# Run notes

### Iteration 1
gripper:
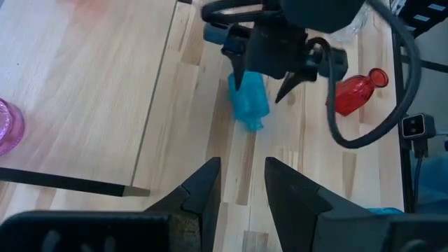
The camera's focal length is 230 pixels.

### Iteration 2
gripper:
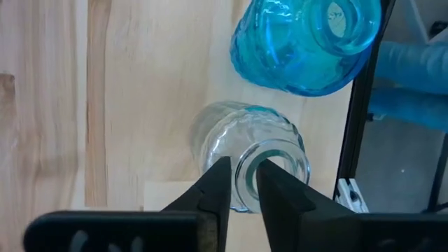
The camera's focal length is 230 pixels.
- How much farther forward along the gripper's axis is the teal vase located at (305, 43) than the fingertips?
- 0.7 in
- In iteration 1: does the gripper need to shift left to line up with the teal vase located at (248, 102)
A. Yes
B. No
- B. No
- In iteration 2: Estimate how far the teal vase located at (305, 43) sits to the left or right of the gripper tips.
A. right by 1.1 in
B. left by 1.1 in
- A. right by 1.1 in
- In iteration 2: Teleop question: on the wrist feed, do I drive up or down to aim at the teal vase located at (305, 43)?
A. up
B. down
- A. up
